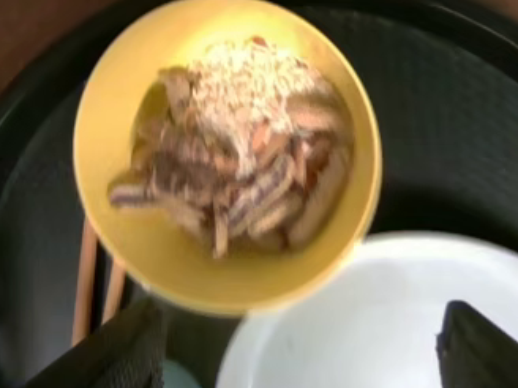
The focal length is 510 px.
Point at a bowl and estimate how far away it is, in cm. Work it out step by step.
Pixel: (248, 281)
Opposite edges: (110, 46), (342, 263)
Size in the image = √((342 − 110)² + (263 − 46)²) = 318 px
True size ≈ 12.2 cm
Depth = focal length × true size / size in the image = 510 × 12.2 / 318 = 19.6 cm
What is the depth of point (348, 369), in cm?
24.1
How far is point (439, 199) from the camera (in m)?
0.230
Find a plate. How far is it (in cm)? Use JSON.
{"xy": [329, 360], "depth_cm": 24.2}
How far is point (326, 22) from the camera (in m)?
0.230
